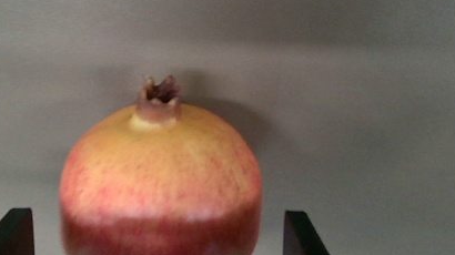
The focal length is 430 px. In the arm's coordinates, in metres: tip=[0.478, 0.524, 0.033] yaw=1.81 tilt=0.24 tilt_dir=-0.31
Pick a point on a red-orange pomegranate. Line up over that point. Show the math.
Red-orange pomegranate: at (161, 218)
Spot straight below the gripper: (162, 221)
Gap right in the picture ≈ 0.006 m
Gap up in the picture ≈ 0.025 m
Picture right, in the arm's axes = (cos(yaw), sin(yaw)) = (cos(1.81), sin(1.81)) = (-0.237, 0.972)
Picture up, in the arm's axes = (-sin(yaw), cos(yaw)) = (-0.972, -0.237)
Move = gap right × picture right + gap up × picture up = 0.006 × (-0.237, 0.972) + 0.025 × (-0.972, -0.237) = (-0.026, 0.000) m
Target = tip + move = (0.478, 0.524) + (-0.026, 0.000) = (0.452, 0.524) m
Distance to move = √((-0.026)² + 0.000²) = 0.026 m
Already lined up (within 0.02 m)? 0.026 ≥ 0.02, so no
